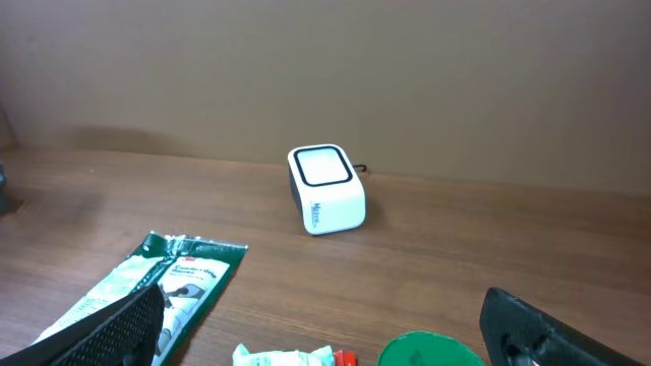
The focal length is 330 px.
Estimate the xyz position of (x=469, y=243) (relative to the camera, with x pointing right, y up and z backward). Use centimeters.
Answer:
(19.3, -8.0, -43.0)

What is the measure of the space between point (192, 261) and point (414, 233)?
0.286 metres

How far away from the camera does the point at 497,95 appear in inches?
20.77

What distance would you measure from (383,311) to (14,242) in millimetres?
502

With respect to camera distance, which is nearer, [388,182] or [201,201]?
[201,201]

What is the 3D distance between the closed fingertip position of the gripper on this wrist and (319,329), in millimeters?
240

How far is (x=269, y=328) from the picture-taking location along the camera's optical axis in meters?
0.314

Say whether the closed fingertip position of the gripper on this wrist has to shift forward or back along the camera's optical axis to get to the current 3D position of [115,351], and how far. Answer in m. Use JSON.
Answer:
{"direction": "back", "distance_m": 0.020}

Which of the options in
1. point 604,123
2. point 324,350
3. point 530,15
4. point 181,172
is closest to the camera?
point 324,350

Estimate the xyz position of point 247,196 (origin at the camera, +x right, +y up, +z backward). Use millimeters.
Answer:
(-126, -24, -558)

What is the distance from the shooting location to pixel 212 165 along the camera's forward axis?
0.692 metres

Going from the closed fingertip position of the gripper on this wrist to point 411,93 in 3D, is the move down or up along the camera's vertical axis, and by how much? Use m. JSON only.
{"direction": "up", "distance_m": 0.187}

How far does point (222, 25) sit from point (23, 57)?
505 mm

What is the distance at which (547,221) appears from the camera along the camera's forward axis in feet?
1.548

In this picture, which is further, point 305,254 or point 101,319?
point 305,254

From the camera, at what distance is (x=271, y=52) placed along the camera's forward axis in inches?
23.27

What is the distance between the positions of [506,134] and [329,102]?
0.309 meters

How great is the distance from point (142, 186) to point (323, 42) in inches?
16.42

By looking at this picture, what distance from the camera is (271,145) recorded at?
2.228ft

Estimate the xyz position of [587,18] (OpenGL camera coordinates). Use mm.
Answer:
(370, 228, -456)

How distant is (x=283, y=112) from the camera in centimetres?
63.8

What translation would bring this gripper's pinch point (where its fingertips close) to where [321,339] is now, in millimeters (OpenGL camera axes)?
(0, -109, -207)

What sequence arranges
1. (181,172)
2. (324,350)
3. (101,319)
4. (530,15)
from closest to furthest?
1. (101,319)
2. (324,350)
3. (530,15)
4. (181,172)

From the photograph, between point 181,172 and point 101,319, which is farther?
point 181,172

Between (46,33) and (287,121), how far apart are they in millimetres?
551

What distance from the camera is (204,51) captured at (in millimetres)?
622

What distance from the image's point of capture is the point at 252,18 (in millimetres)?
572
